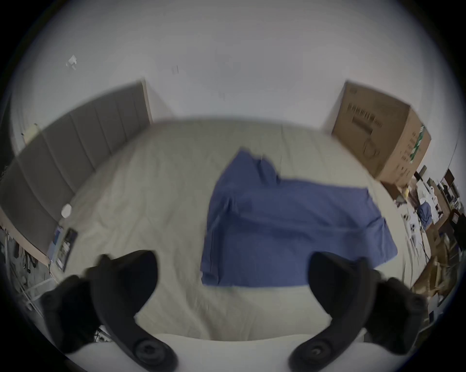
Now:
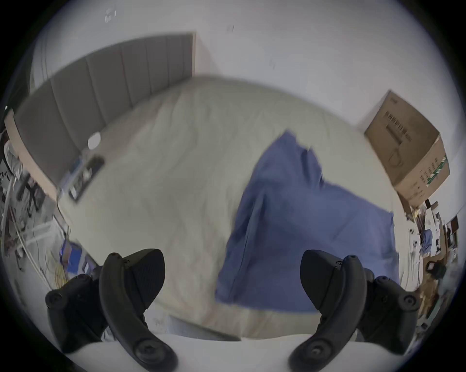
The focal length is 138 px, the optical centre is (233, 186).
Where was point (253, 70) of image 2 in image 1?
[205, 102]
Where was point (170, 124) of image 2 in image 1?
[125, 191]
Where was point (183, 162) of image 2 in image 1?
[138, 236]
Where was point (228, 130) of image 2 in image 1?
[177, 188]
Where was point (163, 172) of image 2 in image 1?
[124, 249]
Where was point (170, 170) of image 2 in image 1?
[129, 246]
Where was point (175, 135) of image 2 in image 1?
[129, 205]
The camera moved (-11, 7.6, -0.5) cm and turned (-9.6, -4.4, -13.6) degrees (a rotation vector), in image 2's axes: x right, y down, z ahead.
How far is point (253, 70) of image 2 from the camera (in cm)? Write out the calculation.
Same point in image 1: (205, 102)
Lens distortion: too large to triangulate
Depth: about 74.4 cm
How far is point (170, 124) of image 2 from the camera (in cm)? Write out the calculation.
Same point in image 1: (125, 191)
Lens distortion: too large to triangulate
Depth: about 38.8 cm
